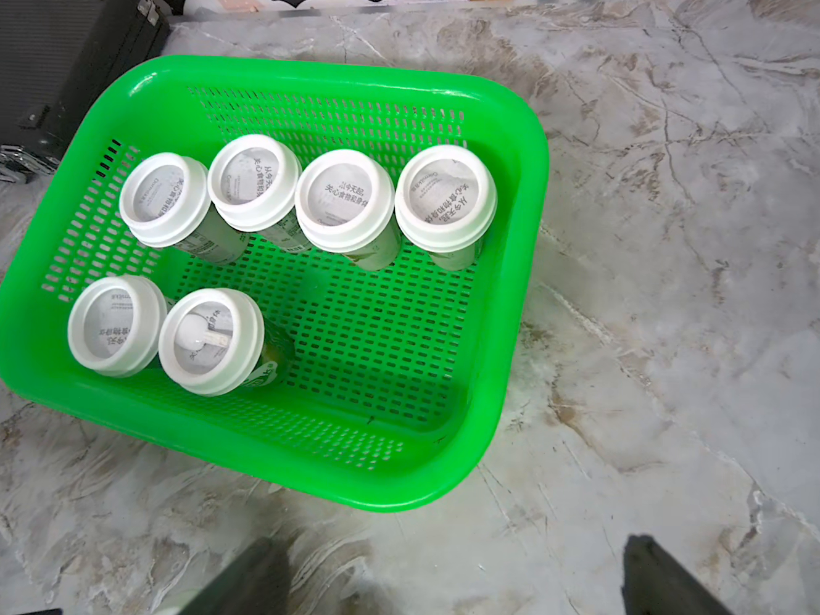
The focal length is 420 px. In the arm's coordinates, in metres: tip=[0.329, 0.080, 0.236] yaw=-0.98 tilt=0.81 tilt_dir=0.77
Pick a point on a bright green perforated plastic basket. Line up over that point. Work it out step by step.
Bright green perforated plastic basket: at (371, 491)
Spot straight below the gripper: (512, 500)
Error right in the image ~ -0.070 m
Error up in the image ~ 0.007 m
Image right, in the arm's axes = (cos(yaw), sin(yaw)) = (cos(-0.98), sin(-0.98)) = (0.557, -0.830)
Image up, in the arm's axes = (-sin(yaw), cos(yaw)) = (0.830, 0.557)
Move = error right * image right + error up * image up = -0.070 * (0.557, -0.830) + 0.007 * (0.830, 0.557) = (-0.033, 0.062) m
Goal = tip + move = (0.329, 0.080) + (-0.033, 0.062) = (0.296, 0.142) m
Distance to move = sqrt((-0.033)**2 + 0.062**2) = 0.070 m
Already lined up (within 0.02 m)? 0.070 >= 0.02, so no
